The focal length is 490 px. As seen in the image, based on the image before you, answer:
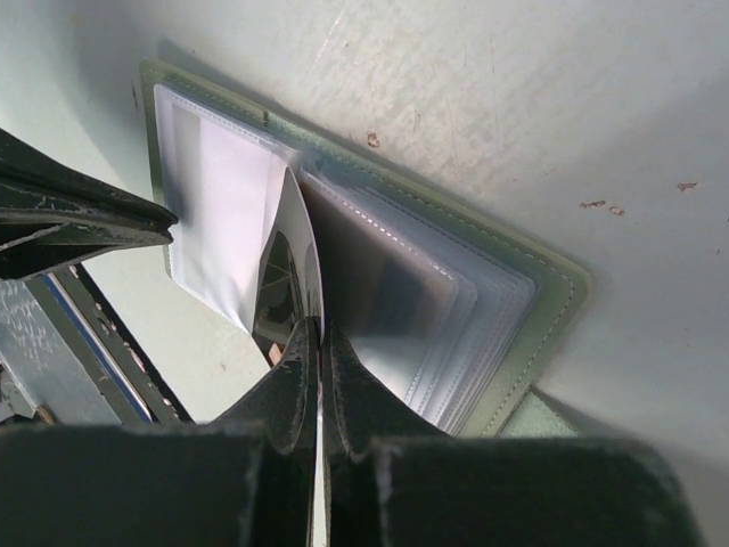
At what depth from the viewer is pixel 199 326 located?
0.806 feet

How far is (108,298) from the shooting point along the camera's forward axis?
309 mm

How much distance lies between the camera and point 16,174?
0.157m

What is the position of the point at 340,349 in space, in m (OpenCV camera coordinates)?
(-0.006, 0.018, 0.116)

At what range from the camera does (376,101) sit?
127 mm

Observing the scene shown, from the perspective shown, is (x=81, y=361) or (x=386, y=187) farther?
(x=81, y=361)

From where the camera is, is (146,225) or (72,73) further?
(72,73)

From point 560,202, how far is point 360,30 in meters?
0.063

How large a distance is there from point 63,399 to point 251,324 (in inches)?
18.60

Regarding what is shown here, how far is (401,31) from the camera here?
0.377 feet

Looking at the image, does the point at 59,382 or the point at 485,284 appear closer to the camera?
the point at 485,284

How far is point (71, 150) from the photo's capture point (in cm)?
24.7

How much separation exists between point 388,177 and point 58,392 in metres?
0.549

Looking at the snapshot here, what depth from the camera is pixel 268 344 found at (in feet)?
0.602

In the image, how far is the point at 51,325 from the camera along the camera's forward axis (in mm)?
411

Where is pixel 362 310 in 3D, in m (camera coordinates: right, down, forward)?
(-0.001, 0.011, 0.141)

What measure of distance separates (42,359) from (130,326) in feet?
0.934

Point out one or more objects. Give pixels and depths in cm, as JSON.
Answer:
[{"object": "holder", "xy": [546, 308], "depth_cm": 12.3}]
